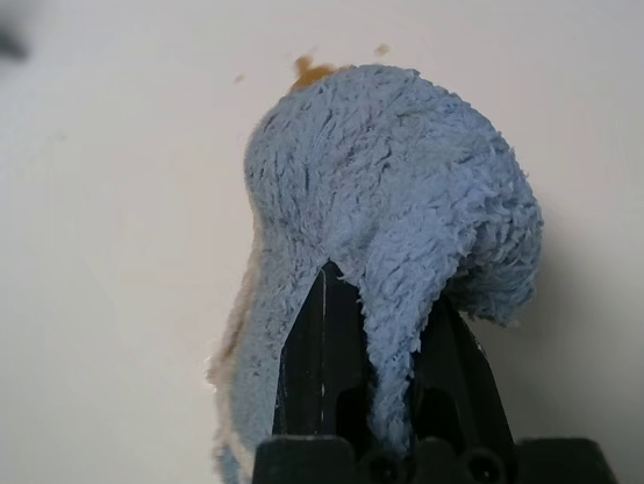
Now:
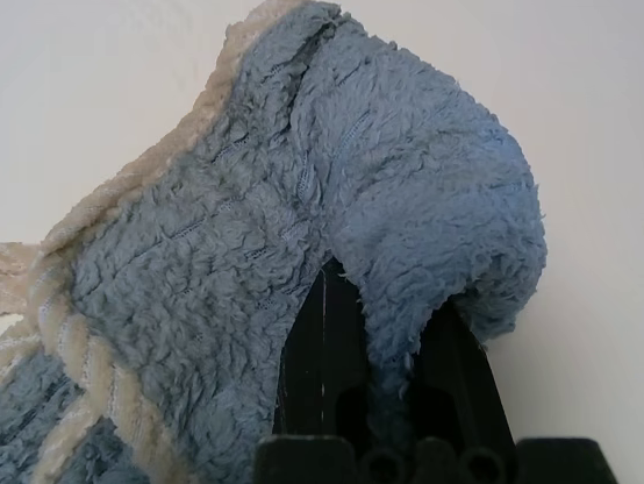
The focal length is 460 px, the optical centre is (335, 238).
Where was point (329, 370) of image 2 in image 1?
on the gripper
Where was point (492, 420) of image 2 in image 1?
on the gripper
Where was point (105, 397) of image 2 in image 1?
hidden
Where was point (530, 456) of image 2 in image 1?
on the gripper
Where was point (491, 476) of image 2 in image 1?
on the gripper
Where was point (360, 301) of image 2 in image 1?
on the gripper
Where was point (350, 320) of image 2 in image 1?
on the gripper
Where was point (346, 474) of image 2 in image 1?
on the gripper
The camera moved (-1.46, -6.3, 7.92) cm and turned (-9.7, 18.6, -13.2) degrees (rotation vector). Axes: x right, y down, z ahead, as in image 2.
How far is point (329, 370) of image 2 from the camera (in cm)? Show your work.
Same point in image 1: it moves with the camera, so can't triangulate
Depth by eye: about 8.0 cm
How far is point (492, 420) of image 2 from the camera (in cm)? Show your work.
Same point in image 1: it moves with the camera, so can't triangulate
Depth by eye: about 7.2 cm
